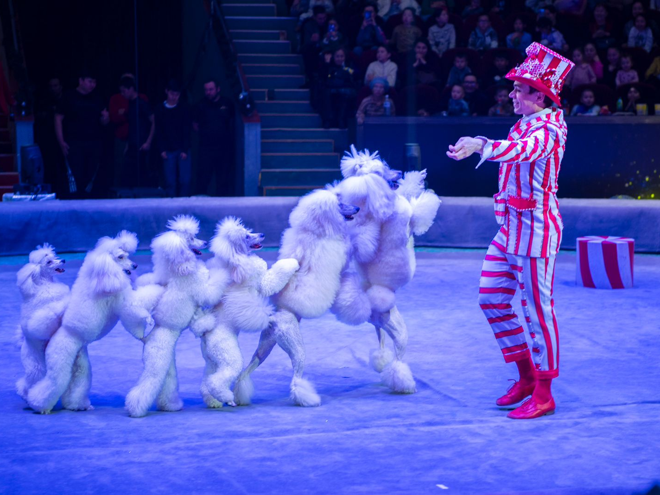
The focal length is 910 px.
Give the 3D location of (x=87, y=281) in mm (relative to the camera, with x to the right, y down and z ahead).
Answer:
(-1207, 167, 4536)

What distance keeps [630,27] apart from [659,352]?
10.3 meters

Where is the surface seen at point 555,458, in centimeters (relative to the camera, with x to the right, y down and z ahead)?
(96, 90, 391)

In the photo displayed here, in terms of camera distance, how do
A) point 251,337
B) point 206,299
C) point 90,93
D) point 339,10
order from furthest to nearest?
point 339,10 → point 90,93 → point 251,337 → point 206,299

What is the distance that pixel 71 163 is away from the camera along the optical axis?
12.9 m

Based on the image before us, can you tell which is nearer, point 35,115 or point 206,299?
point 206,299

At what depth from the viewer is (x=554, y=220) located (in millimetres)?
4534

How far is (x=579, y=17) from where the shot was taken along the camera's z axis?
1518 centimetres

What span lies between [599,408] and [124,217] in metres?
6.79

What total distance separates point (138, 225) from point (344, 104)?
16.7 ft

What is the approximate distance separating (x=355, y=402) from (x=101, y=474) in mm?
1594

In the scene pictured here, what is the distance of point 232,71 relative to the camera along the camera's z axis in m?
14.3

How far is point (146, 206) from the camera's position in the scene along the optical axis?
1033 cm

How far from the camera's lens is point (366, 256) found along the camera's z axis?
5.02 m

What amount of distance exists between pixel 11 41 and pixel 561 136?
11.3 metres

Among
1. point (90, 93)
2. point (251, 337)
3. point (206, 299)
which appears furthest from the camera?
point (90, 93)

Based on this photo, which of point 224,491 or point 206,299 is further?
point 206,299

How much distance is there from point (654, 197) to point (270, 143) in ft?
19.1

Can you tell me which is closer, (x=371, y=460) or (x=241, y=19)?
(x=371, y=460)

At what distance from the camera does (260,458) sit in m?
3.92

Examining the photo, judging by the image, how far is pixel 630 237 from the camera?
10415 millimetres

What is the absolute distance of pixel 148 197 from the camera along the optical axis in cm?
1193

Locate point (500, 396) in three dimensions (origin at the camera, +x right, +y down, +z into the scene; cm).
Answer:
(93, 81, 499)
